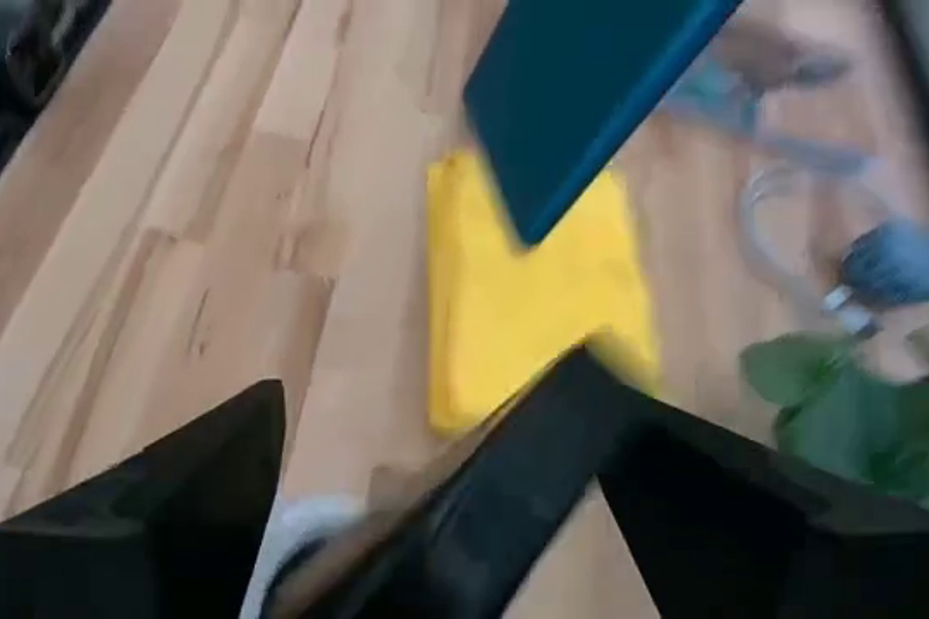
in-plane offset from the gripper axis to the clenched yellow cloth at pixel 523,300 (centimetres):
right: 8.0 and down: 7.1
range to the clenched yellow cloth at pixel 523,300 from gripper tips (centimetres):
28.6
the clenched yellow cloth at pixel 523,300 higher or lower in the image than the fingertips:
higher
